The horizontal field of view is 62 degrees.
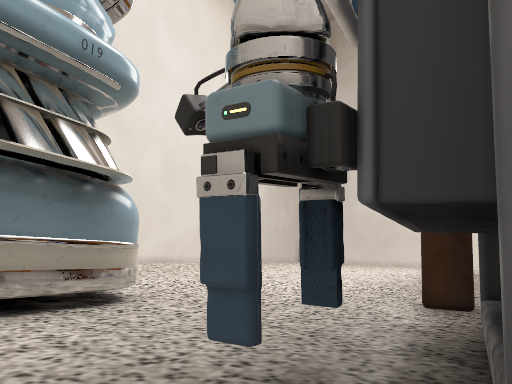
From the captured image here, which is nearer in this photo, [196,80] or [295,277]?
[295,277]

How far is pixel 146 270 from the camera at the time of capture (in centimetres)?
143.6

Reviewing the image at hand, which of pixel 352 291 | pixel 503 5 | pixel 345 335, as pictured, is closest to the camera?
pixel 503 5

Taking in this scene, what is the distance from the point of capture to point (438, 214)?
0.874 ft

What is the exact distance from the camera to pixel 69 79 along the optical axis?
0.578 m

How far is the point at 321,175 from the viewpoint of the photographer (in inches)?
9.97

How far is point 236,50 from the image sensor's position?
0.245 metres

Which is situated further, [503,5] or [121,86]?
[121,86]

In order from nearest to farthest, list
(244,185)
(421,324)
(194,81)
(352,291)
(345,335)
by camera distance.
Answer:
(244,185) → (345,335) → (421,324) → (352,291) → (194,81)

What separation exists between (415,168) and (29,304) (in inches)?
19.09

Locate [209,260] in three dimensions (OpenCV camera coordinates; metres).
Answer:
(-0.023, 0.034, 0.212)

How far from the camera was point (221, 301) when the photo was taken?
21.1cm

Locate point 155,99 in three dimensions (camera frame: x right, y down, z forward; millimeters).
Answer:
(-569, -524, 2389)

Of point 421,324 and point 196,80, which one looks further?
point 196,80

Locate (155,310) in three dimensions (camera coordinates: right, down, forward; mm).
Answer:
(-119, 141, 501)

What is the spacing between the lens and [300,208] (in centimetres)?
30.5

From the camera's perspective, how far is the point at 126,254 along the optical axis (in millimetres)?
572

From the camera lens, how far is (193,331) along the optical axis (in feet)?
1.243

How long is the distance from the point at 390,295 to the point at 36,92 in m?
0.695

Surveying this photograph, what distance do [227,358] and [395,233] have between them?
3.876 m

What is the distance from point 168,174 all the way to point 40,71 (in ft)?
6.362

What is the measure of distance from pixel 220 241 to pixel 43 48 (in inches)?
17.36

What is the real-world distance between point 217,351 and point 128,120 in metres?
2.048
